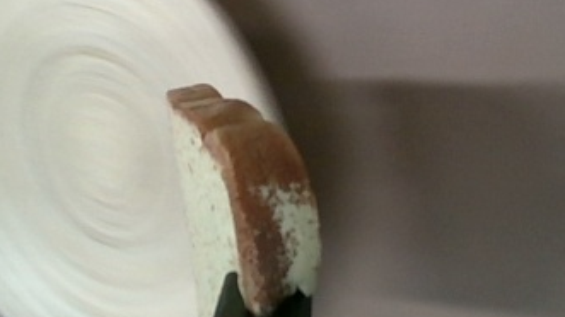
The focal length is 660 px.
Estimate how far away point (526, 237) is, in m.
0.315
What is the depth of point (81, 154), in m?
0.425
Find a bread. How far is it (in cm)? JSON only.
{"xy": [246, 198], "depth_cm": 14.0}
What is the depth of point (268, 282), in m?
0.139
